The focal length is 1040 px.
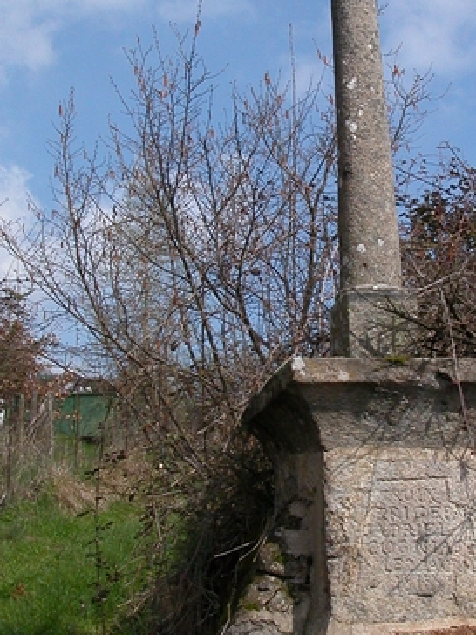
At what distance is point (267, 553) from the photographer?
3902 millimetres

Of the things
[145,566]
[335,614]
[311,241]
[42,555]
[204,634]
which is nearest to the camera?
[335,614]

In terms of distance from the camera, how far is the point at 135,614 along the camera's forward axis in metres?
5.08

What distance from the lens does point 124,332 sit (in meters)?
6.45

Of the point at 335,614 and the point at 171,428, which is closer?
the point at 335,614

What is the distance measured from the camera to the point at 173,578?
4.68 meters

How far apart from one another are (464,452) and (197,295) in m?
3.24

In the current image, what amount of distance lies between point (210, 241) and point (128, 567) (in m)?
2.23

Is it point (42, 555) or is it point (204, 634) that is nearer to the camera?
point (204, 634)

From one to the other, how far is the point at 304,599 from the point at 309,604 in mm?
31

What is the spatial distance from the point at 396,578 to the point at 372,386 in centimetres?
67

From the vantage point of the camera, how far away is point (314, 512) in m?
3.82

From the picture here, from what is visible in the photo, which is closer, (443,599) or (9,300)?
(443,599)

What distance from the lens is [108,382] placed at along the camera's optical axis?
7.05 metres

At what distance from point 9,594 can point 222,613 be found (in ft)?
15.0

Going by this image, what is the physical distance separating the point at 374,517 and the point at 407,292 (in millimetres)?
845

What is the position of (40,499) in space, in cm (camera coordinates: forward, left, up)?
(1200, 221, -205)

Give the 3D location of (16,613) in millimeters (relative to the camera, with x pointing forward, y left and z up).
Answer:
(7617, 1571, -2104)

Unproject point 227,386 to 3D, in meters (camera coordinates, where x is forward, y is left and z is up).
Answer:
(5.98, 0.06, -0.39)

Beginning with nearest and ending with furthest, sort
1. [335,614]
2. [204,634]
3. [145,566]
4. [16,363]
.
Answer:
[335,614] → [204,634] → [145,566] → [16,363]

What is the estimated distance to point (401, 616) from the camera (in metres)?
3.63

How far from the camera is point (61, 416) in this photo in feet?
41.5

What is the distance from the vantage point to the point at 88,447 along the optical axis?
43.3 ft
